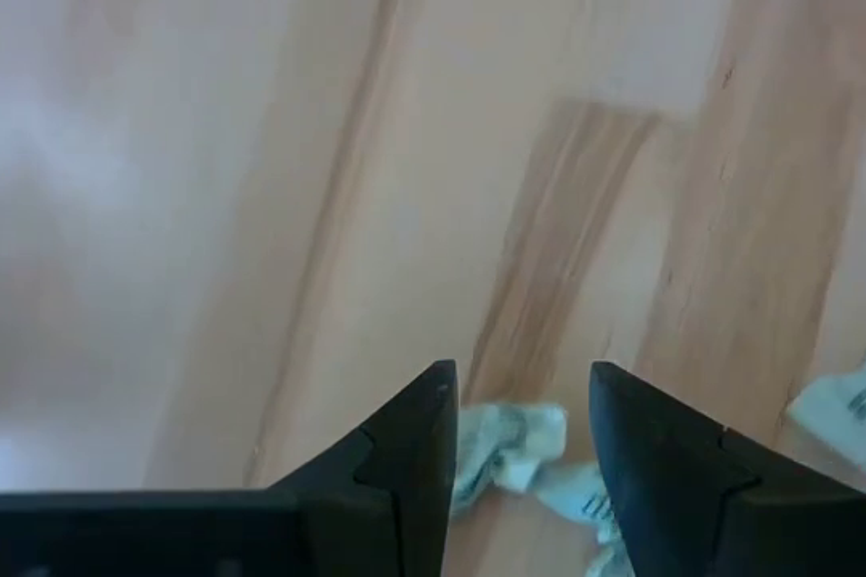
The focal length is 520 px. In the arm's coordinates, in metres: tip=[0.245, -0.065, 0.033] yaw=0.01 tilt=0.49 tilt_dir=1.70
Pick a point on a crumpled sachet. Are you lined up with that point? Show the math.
Crumpled sachet: at (505, 454)
Where the gripper would land: (523, 379)
Gap right in the image ≈ -0.004 m
Gap up in the image ≈ -0.020 m
Image right, in the arm's axes = (cos(yaw), sin(yaw)) = (cos(0.01), sin(0.01)) = (1.000, 0.010)
Image up, in the arm's axes = (-sin(yaw), cos(yaw)) = (-0.010, 1.000)
Move = gap right × image right + gap up × image up = -0.004 × (1.000, 0.010) + (-0.020) × (-0.010, 1.000) = (-0.004, -0.020) m
Goal = tip + move = (0.245, -0.065) + (-0.004, -0.020) = (0.241, -0.085) m
Length of the move = √((-0.004)² + (-0.020)²) = 0.02040 m
Lined up (within 0.02 m)? 0.02040 ≥ 0.02, so no
